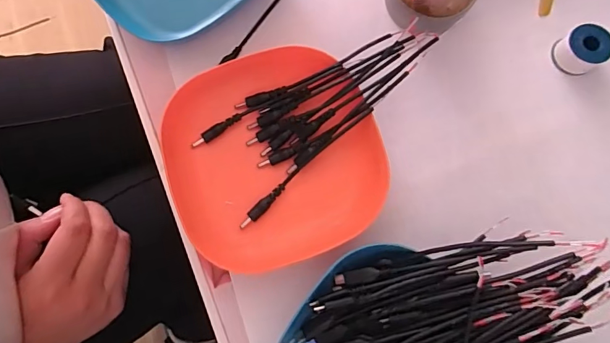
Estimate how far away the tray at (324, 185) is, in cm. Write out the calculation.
Opposite edges: (170, 196), (377, 127)
Physical size ~ 14.9 cm
Apparent size = sqrt((377 - 170)**2 + (196 - 127)**2) = 218 px
Focal length ~ 440 px
Depth = focal length * physical size / apparent size = 440 * 14.9 / 218 = 30.1 cm
